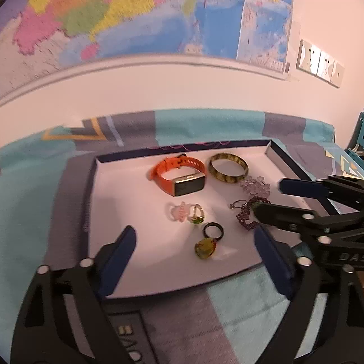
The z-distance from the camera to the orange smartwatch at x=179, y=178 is two hundred one millimetres.
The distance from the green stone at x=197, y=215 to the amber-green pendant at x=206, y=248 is forty-eight millimetres.
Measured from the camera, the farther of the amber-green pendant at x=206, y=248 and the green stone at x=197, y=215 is the green stone.
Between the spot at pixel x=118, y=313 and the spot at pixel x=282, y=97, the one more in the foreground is the spot at pixel x=118, y=313.
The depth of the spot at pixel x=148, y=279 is one hundred thirty-seven millimetres.
